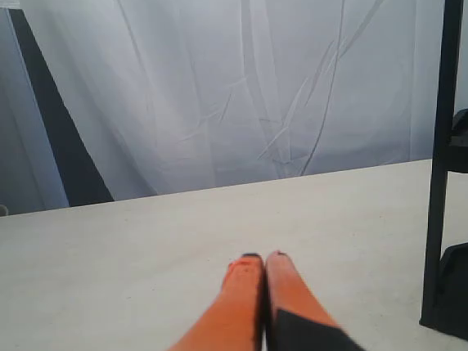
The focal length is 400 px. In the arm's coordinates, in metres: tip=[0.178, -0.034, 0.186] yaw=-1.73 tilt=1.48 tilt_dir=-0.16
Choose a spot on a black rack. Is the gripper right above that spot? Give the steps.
Black rack: pixel (441, 159)
Where the gripper would land: below the image
Offset right in the image ≈ 0.137 m
Offset up in the image ≈ 0.197 m
Image right, in the arm's axes = (cos(yaw), sin(yaw)) = (cos(-1.73), sin(-1.73)) = (-0.159, -0.987)
Image up, in the arm's axes = (-sin(yaw), cos(yaw)) = (0.987, -0.159)
Move = offset right · image right + offset up · image up = 0.137 · (-0.159, -0.987) + 0.197 · (0.987, -0.159) = (0.173, -0.167) m
Target = tip + move = (0.178, -0.034) + (0.173, -0.167) = (0.351, -0.201) m
Distance to move = √(0.173² + (-0.167)²) = 0.240 m
Lined up (within 0.02 m)? 0.240 ≥ 0.02, so no
